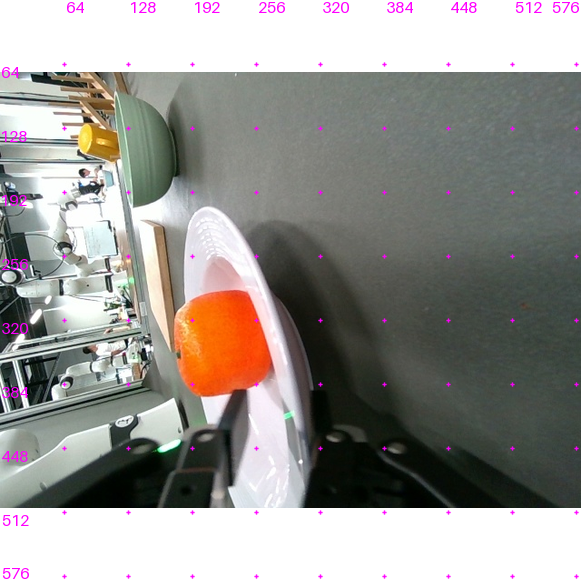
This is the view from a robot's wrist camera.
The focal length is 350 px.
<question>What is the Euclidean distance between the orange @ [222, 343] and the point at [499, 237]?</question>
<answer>My estimate is 5.8 inches.</answer>
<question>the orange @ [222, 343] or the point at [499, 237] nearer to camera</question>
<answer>The point at [499, 237] is closer.</answer>
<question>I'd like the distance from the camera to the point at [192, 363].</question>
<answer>Around 7.8 inches.</answer>
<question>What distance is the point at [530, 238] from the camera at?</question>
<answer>3.3 inches from the camera.</answer>
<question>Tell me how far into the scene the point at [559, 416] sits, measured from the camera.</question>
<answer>Approximately 3.3 inches.</answer>
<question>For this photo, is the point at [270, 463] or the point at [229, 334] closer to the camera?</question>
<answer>The point at [229, 334] is nearer the lens.</answer>
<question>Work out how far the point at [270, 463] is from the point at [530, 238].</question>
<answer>That's roughly 8.1 inches.</answer>
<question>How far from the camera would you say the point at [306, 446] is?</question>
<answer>About 4.8 inches.</answer>
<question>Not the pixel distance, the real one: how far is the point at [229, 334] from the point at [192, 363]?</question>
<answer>Around 1.1 inches, point to point.</answer>
